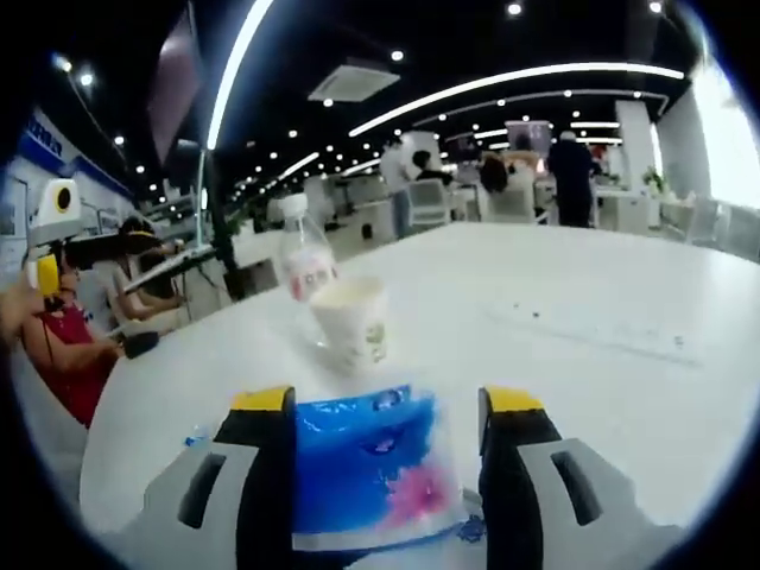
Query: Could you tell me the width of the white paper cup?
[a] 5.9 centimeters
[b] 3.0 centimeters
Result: a
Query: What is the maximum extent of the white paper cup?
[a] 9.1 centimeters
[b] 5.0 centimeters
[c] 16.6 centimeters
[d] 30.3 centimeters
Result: a
